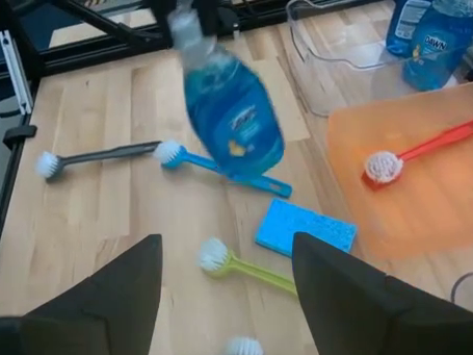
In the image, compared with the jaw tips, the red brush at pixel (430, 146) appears higher.
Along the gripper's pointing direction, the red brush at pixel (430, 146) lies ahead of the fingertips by 32.7 cm.
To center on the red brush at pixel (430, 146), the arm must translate right.
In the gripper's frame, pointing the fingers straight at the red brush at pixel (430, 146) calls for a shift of 28.8 cm to the right and 4.3 cm down.
